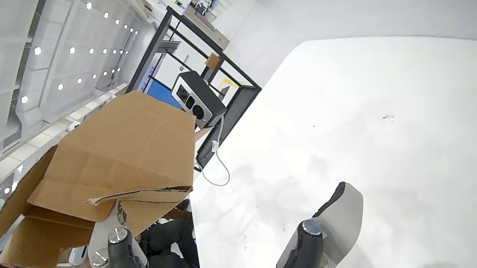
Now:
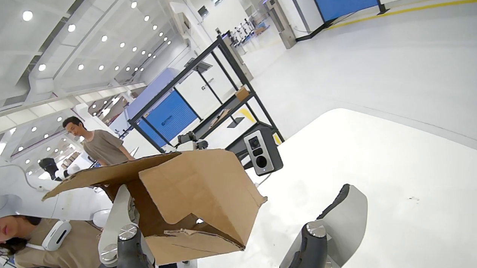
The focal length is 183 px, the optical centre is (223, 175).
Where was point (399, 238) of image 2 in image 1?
[383, 164]
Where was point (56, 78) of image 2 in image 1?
[42, 105]
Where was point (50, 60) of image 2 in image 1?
[29, 90]
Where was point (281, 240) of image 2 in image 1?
[266, 199]
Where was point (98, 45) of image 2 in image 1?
[69, 59]
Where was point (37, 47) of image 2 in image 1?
[13, 81]
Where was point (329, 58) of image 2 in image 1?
out of view
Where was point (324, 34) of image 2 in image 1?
out of view
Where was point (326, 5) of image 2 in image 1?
out of view
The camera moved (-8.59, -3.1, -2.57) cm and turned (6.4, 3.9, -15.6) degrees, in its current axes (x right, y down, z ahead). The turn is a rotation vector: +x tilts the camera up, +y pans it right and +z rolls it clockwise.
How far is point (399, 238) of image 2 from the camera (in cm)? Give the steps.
Match in image 1: (383, 164)
Lens distortion: too large to triangulate
Estimated depth ≈ 25.1 cm
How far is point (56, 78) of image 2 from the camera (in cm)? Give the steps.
Match in image 1: (42, 105)
Lens distortion: too large to triangulate
Estimated depth ≈ 448.3 cm
